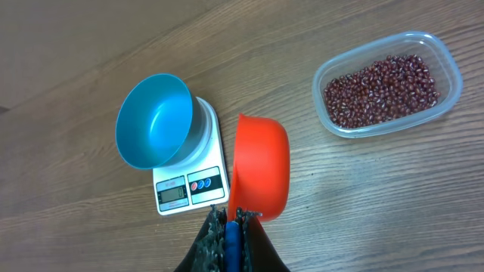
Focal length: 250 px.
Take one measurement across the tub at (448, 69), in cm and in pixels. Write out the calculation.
Actual size ≈ 12.3 cm
Edge pixels: (373, 40), (400, 130)
Size in the image = √((400 - 373)² + (130 - 40)²) = 94 px
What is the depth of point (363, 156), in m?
0.360
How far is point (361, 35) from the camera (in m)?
0.408
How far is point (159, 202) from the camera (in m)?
0.467
